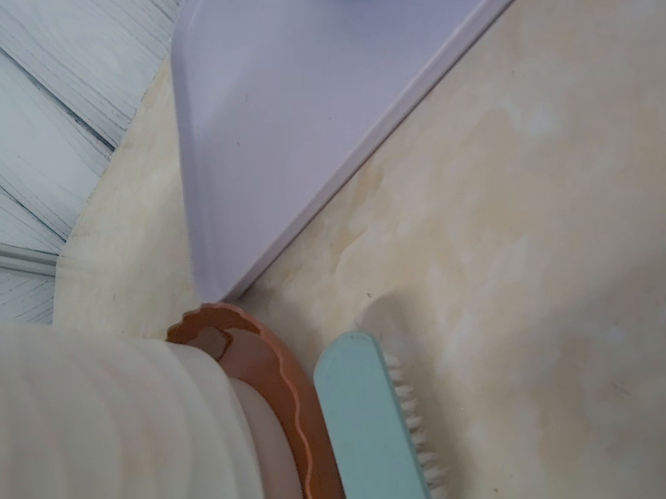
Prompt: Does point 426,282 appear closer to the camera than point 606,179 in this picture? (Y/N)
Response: N

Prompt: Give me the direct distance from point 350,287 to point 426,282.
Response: 0.041 m

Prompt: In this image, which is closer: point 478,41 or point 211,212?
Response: point 478,41

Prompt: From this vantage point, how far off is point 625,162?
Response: 0.114 m

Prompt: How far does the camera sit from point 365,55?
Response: 0.204 m

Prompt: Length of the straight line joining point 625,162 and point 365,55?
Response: 0.124 m

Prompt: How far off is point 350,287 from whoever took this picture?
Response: 0.187 m

